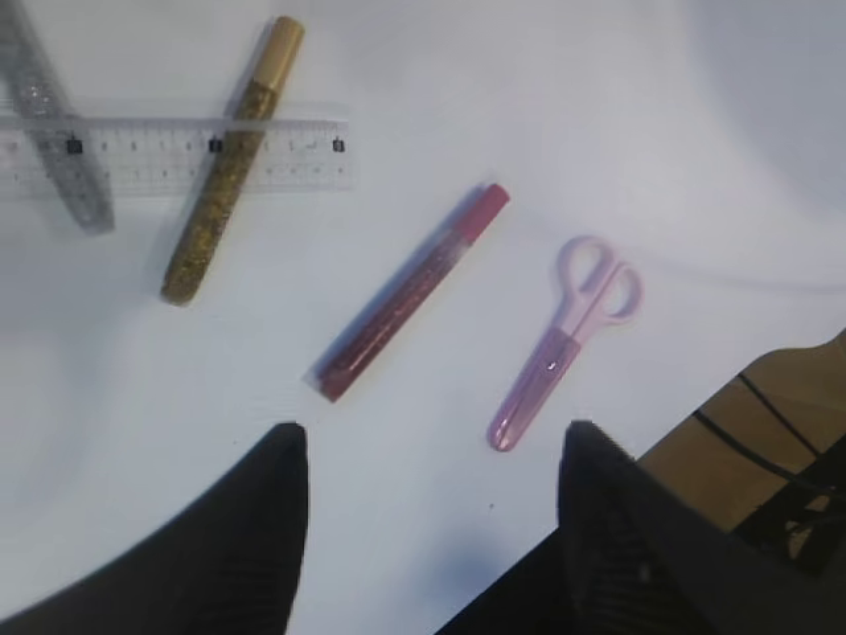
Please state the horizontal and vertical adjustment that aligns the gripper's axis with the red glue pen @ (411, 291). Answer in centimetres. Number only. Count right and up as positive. -0.9, -3.2
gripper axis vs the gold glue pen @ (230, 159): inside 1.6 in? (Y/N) N
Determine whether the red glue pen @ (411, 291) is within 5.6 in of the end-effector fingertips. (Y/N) N
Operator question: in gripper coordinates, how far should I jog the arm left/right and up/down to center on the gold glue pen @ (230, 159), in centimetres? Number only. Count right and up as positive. -8.2, 2.9
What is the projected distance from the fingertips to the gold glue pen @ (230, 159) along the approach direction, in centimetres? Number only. 16.6
